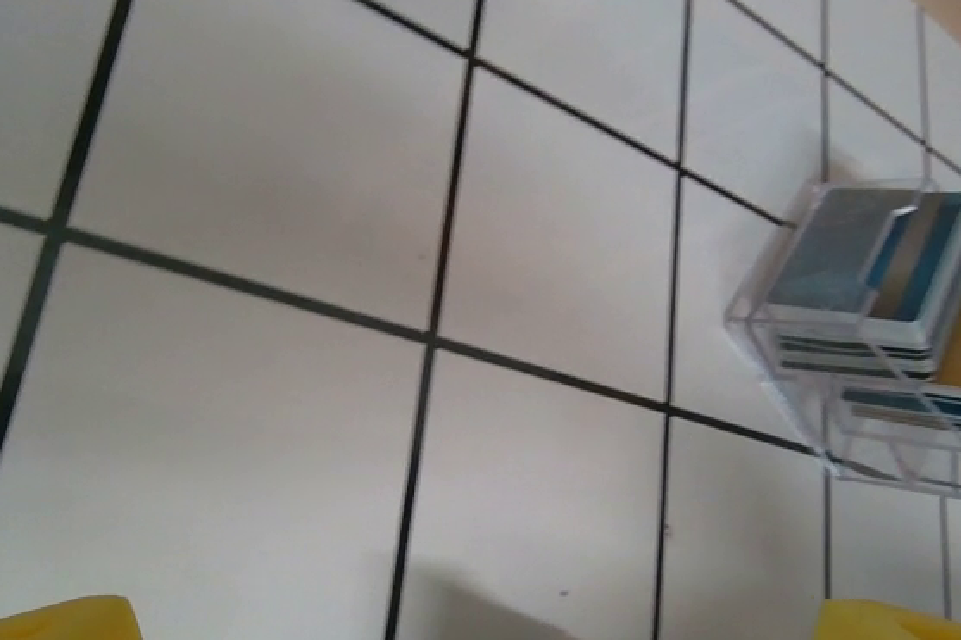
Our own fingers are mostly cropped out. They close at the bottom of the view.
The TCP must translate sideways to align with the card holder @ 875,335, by 0.15 metres right.
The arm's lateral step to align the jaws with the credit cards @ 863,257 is 0.16 metres right.
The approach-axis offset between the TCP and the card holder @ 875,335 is 0.17 metres.
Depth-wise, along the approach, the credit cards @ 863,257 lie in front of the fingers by 0.20 metres.
